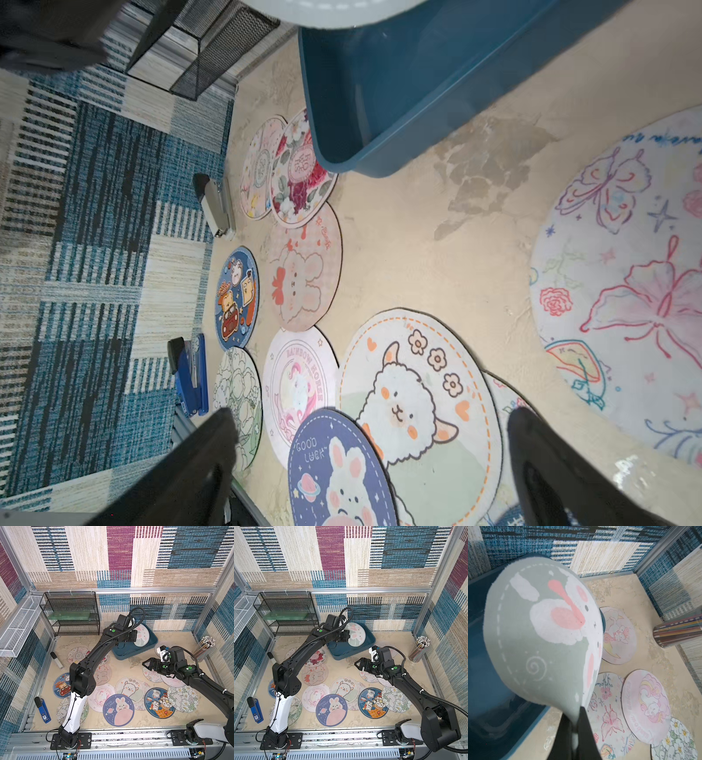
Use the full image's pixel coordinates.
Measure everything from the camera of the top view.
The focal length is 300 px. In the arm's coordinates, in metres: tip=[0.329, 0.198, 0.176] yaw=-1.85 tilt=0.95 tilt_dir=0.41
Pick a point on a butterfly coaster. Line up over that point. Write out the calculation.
Butterfly coaster: pixel (668, 292)
Going straight down, the gripper lands at: (525, 376)
Offset right in the image ≈ 0.082 m
Offset up in the image ≈ 0.052 m
Image right, in the arm's axes = (cos(yaw), sin(yaw)) = (cos(-1.85), sin(-1.85)) = (-0.276, -0.961)
Image up, in the arm's axes = (-sin(yaw), cos(yaw)) = (0.961, -0.276)
Move = offset right × image right + offset up × image up = 0.082 × (-0.276, -0.961) + 0.052 × (0.961, -0.276) = (0.027, -0.093) m
New position = tip + move = (0.329, 0.198) + (0.027, -0.093) = (0.356, 0.105) m
Distance to move = √(0.027² + (-0.093)²) = 0.097 m
Lined up already (within 0.02 m)? 0.097 ≥ 0.02, so no
